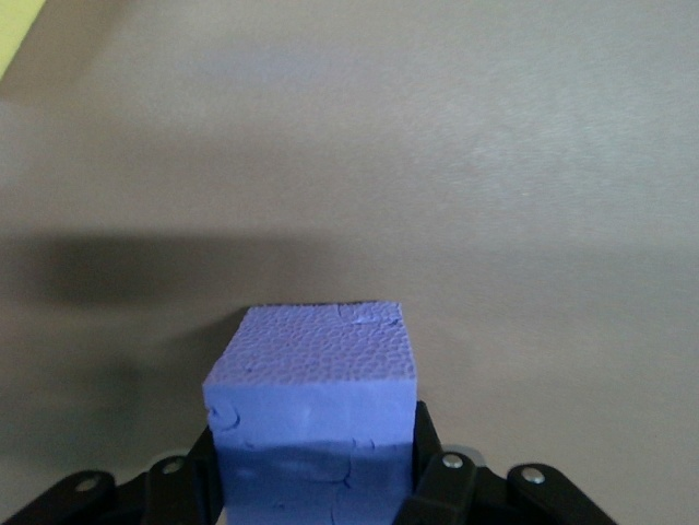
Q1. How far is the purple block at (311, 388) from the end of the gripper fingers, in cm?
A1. 5.2 cm away.

